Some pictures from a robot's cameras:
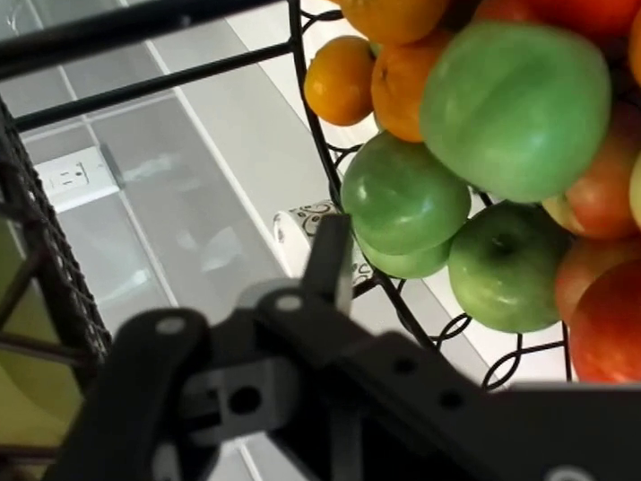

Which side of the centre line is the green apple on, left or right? right
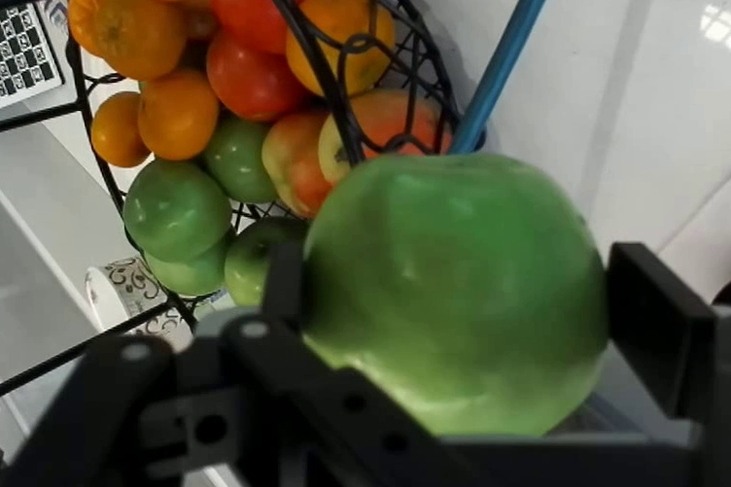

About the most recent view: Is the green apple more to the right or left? left
